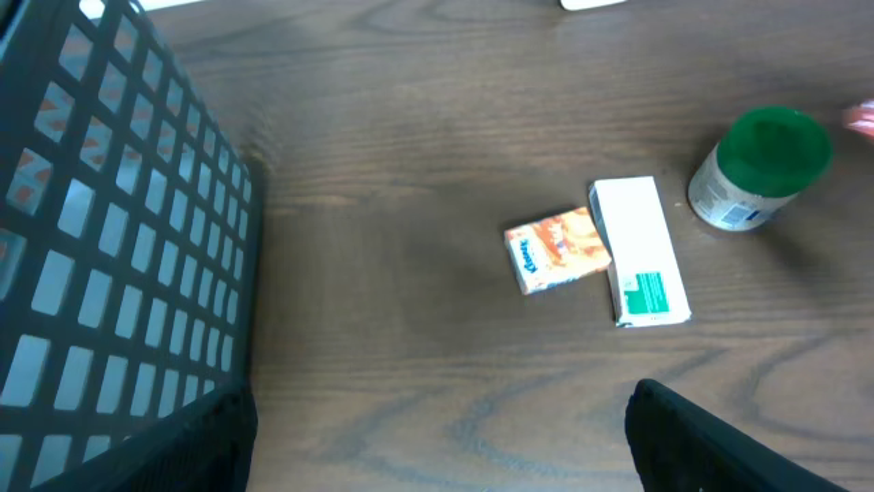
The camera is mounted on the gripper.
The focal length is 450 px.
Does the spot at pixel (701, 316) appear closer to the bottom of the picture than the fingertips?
no
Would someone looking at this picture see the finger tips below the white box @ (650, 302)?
yes
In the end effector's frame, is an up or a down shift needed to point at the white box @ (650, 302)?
down
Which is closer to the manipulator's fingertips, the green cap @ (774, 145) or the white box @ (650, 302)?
the white box
